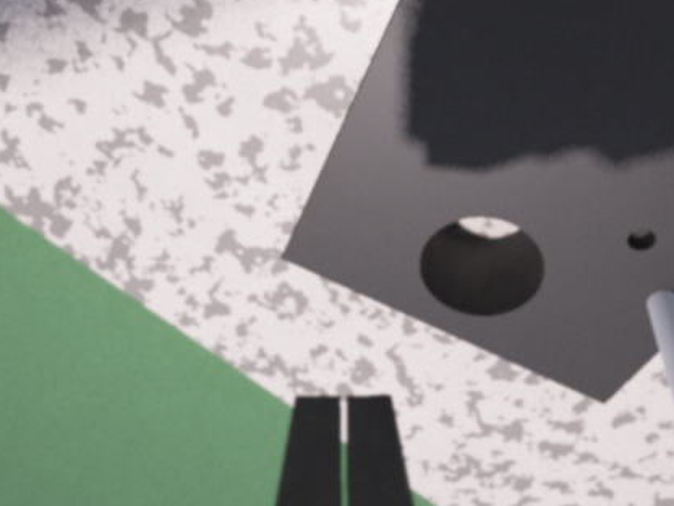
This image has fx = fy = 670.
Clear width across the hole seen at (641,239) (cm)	0.7cm
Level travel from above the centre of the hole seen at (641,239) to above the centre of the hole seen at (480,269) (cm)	4.1cm
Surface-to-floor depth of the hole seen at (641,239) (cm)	0.6cm
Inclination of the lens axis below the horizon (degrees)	52 deg
